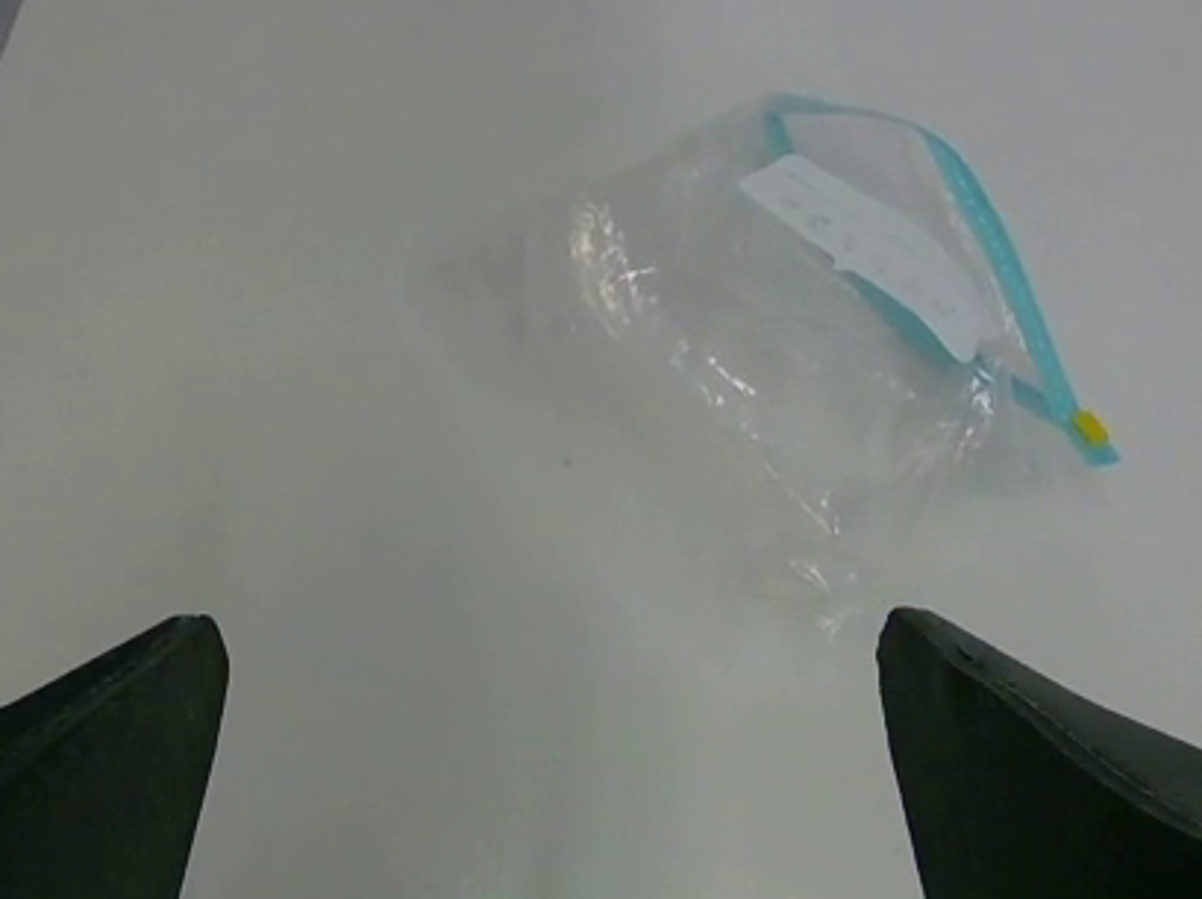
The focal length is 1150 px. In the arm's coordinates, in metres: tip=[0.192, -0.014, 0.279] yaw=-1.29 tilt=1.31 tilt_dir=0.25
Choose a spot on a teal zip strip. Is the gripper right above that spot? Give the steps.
Teal zip strip: at (1050, 398)
Where the gripper would land: (460, 886)
Offset right in the picture ≈ 0.246 m
Offset up in the picture ≈ 0.203 m
Picture right, in the arm's axes = (cos(yaw), sin(yaw)) = (cos(-1.29), sin(-1.29)) = (0.277, -0.961)
Picture up, in the arm's axes = (-sin(yaw), cos(yaw)) = (0.961, 0.277)
Move = offset right × picture right + offset up × picture up = 0.246 × (0.277, -0.961) + 0.203 × (0.961, 0.277) = (0.263, -0.180) m
Target = tip + move = (0.192, -0.014) + (0.263, -0.180) = (0.455, -0.194) m
Length of the move = √(0.263² + (-0.180)²) = 0.319 m
Lined up (within 0.02 m)? 0.319 ≥ 0.02, so no
